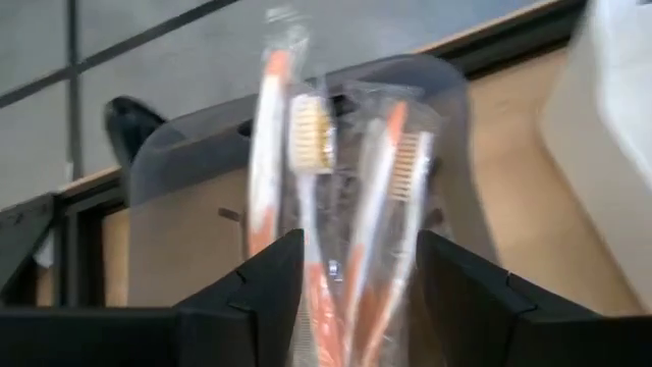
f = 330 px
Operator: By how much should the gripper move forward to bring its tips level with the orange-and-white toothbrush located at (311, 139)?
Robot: 0.026 m.
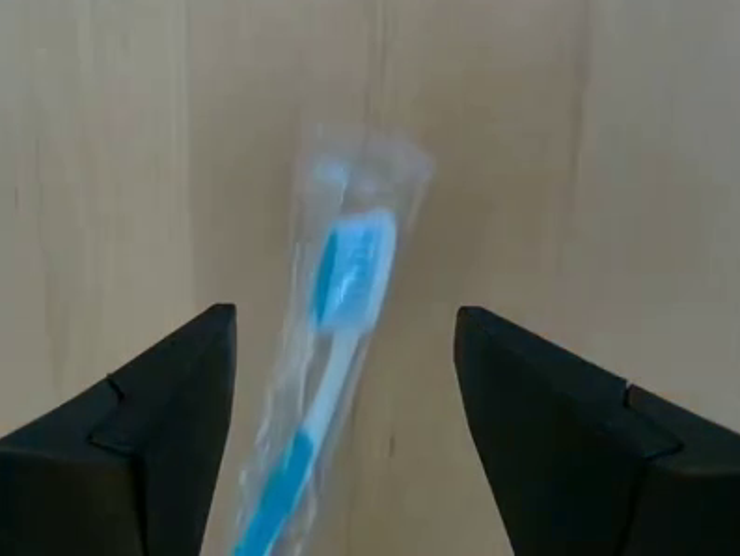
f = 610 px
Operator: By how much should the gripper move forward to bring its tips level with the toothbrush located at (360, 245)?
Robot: 0.038 m.
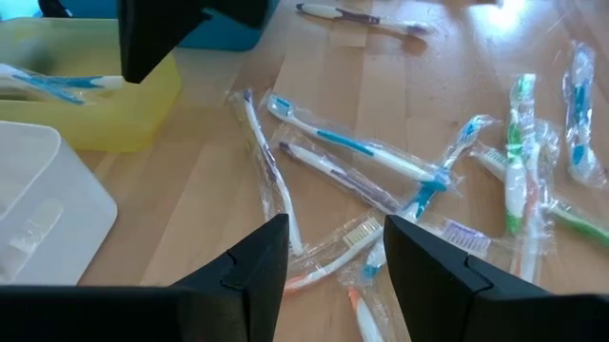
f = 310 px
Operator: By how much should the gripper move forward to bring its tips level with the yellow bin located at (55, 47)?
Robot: 0.282 m.
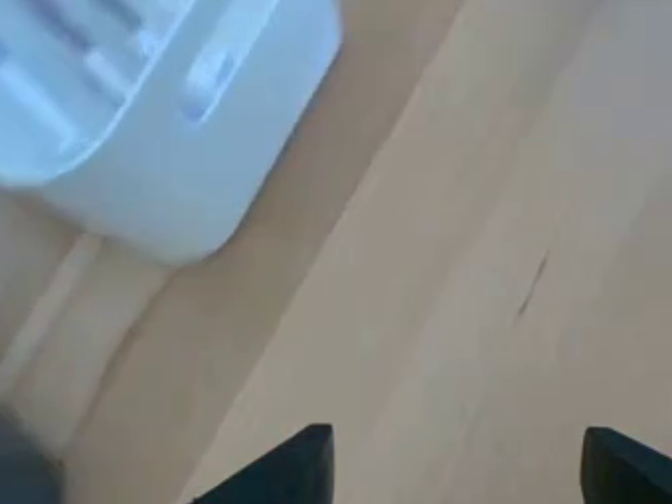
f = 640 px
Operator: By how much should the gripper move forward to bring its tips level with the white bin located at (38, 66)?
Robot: 0.155 m.
